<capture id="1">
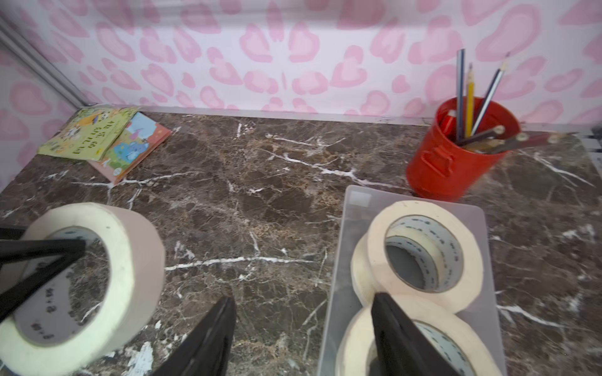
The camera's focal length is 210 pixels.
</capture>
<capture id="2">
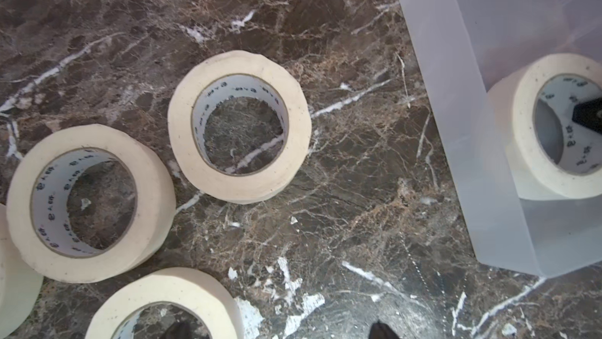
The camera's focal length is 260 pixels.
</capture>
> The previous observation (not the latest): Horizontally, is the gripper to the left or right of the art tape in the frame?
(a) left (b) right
a
